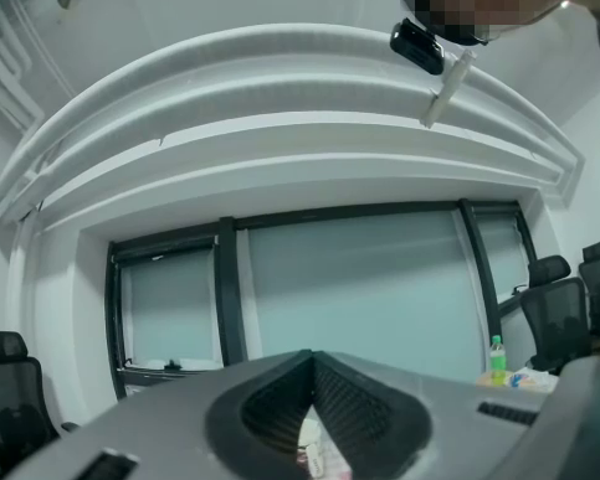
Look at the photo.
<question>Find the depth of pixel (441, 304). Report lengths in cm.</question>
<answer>around 95.8 cm</answer>
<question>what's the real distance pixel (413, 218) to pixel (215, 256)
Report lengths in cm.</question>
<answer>around 125.2 cm</answer>
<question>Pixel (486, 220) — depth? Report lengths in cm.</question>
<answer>around 114.1 cm</answer>
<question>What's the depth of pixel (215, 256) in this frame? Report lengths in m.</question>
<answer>around 0.983 m</answer>
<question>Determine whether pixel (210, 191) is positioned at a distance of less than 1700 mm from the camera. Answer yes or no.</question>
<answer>yes</answer>
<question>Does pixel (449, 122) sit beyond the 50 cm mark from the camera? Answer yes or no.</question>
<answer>yes</answer>
